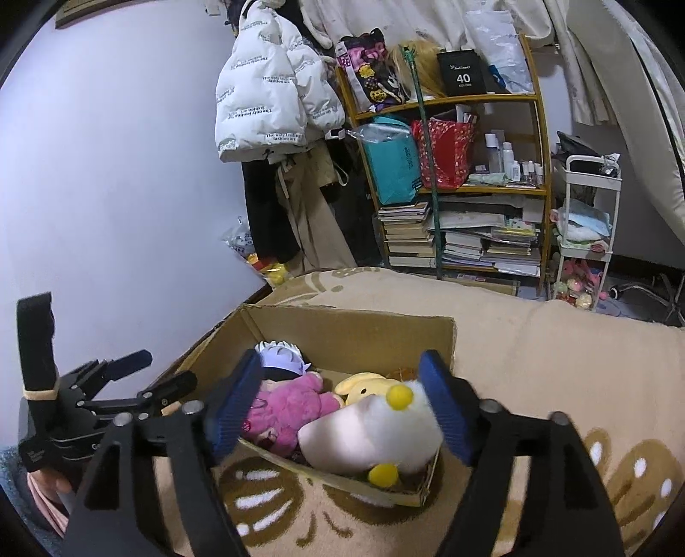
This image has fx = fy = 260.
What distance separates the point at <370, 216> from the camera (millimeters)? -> 1175 mm.
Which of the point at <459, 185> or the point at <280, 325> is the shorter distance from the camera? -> The point at <280, 325>.
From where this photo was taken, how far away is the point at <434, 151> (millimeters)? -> 776 mm.
